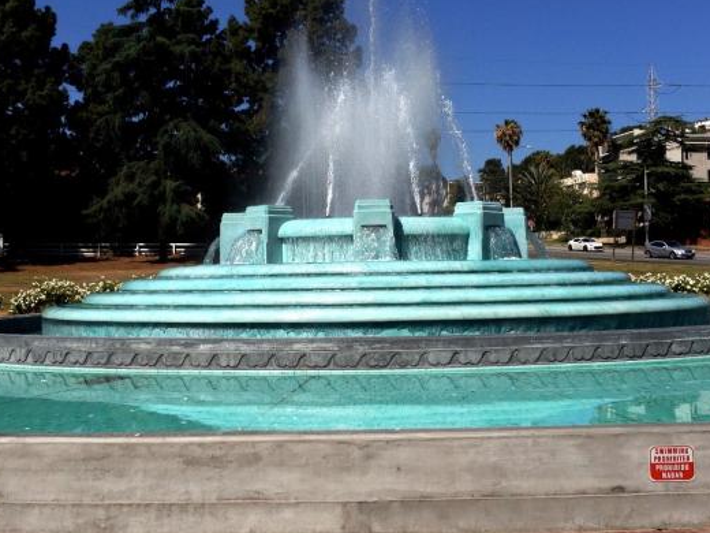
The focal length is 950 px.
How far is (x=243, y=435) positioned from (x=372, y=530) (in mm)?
1013

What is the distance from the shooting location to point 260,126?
61.7 meters

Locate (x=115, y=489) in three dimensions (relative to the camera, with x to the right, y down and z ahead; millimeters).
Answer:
(-1515, 1409, 6066)

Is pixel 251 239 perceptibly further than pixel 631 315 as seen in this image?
Yes

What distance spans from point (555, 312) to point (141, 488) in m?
8.14

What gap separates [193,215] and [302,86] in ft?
32.6

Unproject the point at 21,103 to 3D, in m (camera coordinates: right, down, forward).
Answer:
(-21.63, -10.57, 61.14)

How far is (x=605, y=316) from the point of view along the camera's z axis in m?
13.4

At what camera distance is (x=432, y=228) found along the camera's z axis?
16.4m

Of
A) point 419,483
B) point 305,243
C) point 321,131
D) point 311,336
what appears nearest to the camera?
point 419,483

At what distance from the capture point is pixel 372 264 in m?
14.2

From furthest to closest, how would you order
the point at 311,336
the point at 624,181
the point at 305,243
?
the point at 624,181, the point at 305,243, the point at 311,336

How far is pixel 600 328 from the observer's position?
13.4m

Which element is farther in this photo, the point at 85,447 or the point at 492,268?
the point at 492,268

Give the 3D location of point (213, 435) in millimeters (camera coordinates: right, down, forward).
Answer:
(-916, 1091, 6206)

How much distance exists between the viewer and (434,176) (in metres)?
26.5

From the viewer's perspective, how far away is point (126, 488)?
607cm

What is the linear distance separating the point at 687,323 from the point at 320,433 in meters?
10.2

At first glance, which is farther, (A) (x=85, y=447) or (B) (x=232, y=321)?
(B) (x=232, y=321)

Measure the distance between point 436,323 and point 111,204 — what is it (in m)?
48.3

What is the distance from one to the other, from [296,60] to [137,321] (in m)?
51.9

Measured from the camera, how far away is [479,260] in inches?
596

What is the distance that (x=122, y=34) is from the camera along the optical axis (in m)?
60.1
